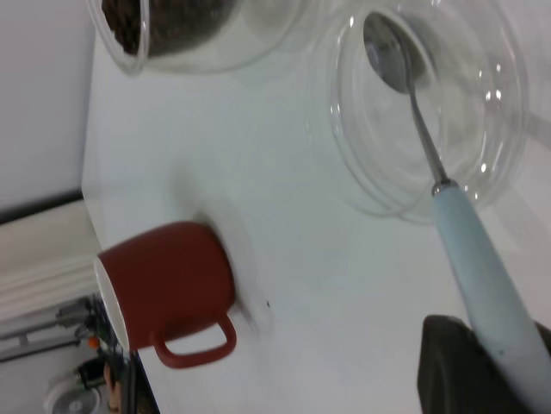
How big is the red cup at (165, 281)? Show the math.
Actual size ≈ 10.9 cm
Edges: (149, 231), (193, 366)
Size in pixels = √((193 - 149)² + (366 - 231)²) = 142 px
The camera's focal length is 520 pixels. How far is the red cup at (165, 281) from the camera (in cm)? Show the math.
Distance from the camera = focal length · actual size / size in pixels = 520 · 10.9 / 142 = 39.9 cm
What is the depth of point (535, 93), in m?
0.154
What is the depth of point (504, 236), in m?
0.178
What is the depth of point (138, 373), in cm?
141.2
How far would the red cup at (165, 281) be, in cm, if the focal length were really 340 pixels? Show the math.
Distance from the camera = focal length · actual size / size in pixels = 340 · 10.9 / 142 = 26.1 cm
